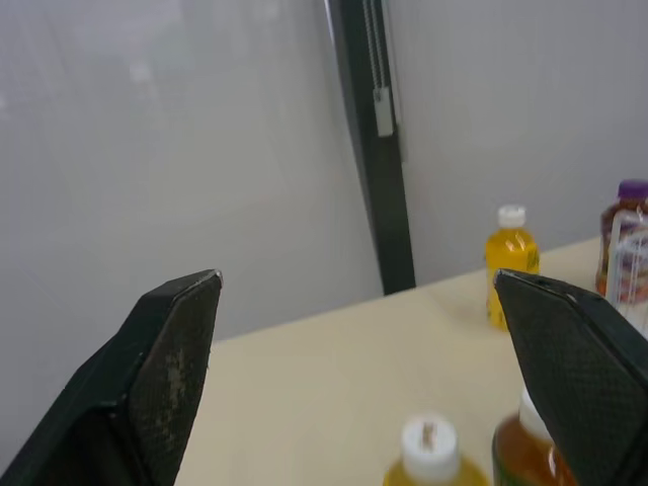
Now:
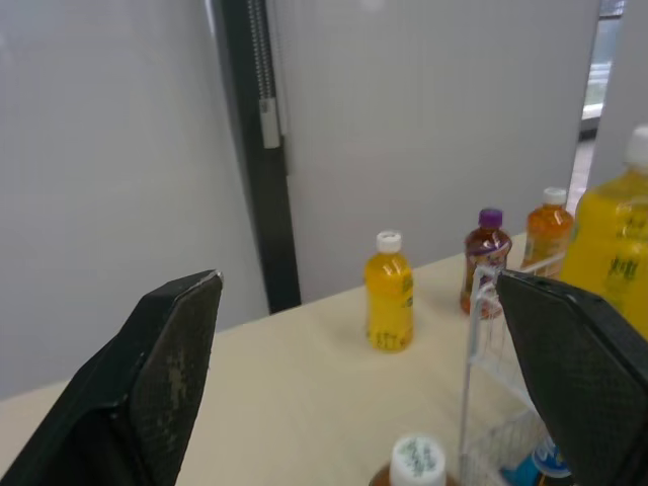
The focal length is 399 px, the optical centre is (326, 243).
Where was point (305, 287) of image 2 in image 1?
[420, 270]
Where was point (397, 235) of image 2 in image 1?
[521, 209]
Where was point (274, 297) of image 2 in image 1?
[389, 280]
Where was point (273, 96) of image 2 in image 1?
[387, 86]
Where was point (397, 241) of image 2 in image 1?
[521, 215]
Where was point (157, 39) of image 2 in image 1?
[281, 44]
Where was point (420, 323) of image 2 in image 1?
hidden
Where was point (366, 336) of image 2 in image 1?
[486, 316]
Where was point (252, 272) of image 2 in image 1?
[368, 259]
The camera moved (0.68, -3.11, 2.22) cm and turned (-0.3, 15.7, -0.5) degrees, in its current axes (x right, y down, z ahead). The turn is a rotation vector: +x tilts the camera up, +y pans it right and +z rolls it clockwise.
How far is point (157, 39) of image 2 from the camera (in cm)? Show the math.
In image 1: (281, 44)
Lens distortion: small
With the camera's turn undone = (281, 44) rotated by (0.3, -15.7, 0.5) degrees = (165, 26)
Parallax in y = 26 - 39 = -13 px
Pixels from centre = 26 - 243 = -217 px
Depth = (focal length * move down - pixels from centre * move ahead) / parallax = (399 * (-3.11) - (-217) * 2.22) / (-13) = (-1240.89 - (-481.74)) / (-13) = -759.15 / (-13) = 58.4 cm
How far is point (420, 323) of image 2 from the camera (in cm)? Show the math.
In image 1: hidden, so can't triangulate
Estimated depth: about 57.0 cm
